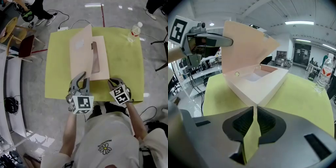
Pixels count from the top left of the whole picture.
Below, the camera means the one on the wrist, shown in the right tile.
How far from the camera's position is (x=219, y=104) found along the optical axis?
0.181 meters

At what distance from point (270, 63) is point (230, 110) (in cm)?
428.1

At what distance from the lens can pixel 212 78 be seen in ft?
1.261

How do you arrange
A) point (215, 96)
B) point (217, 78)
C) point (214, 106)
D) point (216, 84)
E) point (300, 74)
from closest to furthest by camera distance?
point (214, 106)
point (215, 96)
point (216, 84)
point (217, 78)
point (300, 74)

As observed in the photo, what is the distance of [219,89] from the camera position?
264 mm

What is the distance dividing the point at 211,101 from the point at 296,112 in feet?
1.157

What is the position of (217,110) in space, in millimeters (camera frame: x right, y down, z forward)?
(-131, 103, 158)

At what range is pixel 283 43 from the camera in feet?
9.306

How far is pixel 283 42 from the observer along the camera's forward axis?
2.746 metres

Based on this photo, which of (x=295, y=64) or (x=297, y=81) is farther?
(x=295, y=64)

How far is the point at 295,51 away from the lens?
3729mm

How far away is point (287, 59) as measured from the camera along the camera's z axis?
3.186 m

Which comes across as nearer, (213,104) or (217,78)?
(213,104)

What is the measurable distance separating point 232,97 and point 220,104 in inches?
2.35

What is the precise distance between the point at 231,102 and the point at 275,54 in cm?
496.4

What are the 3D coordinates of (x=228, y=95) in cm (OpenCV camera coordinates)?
(-11.3, 5.7, 22.1)

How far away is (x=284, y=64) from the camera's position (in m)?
3.335

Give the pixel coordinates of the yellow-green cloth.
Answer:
(253, 131)

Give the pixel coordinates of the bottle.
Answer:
(323, 76)
